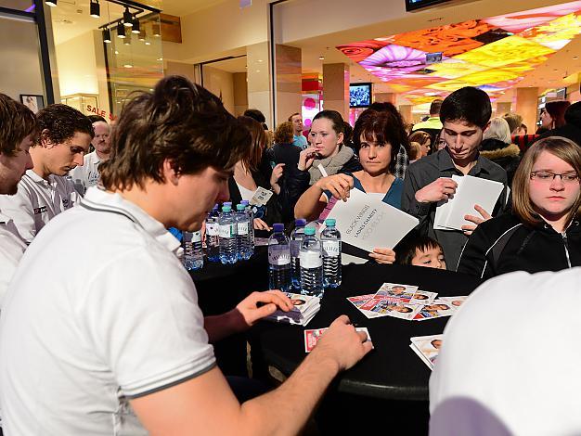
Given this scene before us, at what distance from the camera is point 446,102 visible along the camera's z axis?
2266 millimetres

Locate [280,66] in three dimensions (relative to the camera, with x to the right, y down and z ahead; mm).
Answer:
(-226, -3523, 9047)

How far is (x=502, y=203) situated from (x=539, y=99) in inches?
1050

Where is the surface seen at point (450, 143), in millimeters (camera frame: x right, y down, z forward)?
(928, -433, 2260)

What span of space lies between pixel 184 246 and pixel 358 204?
1082 millimetres

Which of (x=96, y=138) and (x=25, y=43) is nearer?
(x=96, y=138)

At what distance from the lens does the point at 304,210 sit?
91.3 inches

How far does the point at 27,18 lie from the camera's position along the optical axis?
566 cm

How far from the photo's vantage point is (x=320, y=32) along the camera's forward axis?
8250mm

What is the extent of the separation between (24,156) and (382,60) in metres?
12.3

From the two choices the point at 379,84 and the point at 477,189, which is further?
the point at 379,84

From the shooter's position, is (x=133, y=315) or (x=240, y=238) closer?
(x=133, y=315)

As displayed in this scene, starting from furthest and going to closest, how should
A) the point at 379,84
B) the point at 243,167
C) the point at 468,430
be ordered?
the point at 379,84
the point at 243,167
the point at 468,430

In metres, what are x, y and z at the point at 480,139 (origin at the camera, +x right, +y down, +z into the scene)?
(1.09, -0.45, 2.23)

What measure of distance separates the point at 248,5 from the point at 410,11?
3.53 meters

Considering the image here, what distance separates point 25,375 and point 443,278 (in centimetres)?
156

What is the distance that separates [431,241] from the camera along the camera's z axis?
85.5 inches

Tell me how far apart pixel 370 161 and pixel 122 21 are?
7.78m

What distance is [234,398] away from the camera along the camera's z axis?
772 mm

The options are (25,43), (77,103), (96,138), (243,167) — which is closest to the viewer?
(243,167)

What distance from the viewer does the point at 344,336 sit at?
115 centimetres

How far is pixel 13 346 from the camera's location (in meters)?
0.81

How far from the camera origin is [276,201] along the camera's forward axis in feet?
9.45
